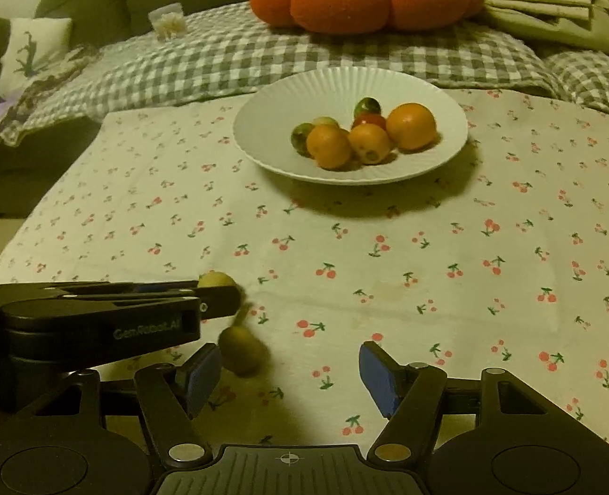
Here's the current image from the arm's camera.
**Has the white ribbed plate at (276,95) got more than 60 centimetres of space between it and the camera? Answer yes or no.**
No.

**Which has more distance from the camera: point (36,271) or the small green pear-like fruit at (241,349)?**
Point (36,271).

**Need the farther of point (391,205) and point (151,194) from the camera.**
Point (151,194).

